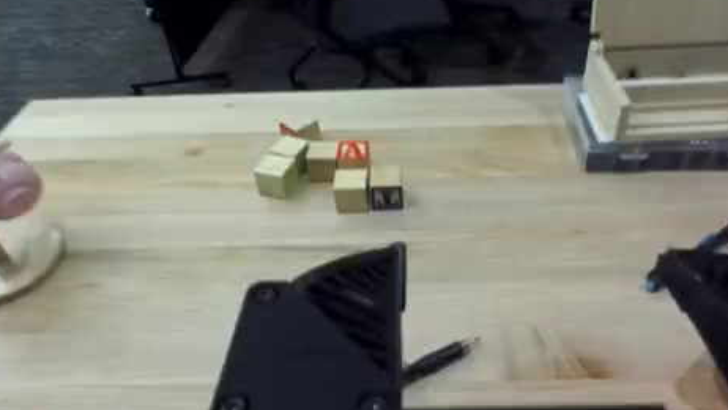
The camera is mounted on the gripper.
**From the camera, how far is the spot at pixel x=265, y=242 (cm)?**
50.4cm

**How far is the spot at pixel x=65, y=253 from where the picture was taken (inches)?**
20.4in

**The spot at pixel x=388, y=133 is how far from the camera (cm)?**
59.9cm

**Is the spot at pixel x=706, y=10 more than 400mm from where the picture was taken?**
Yes

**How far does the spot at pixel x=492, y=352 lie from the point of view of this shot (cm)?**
40.5cm

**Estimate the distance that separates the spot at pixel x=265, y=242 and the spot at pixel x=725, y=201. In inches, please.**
16.0in

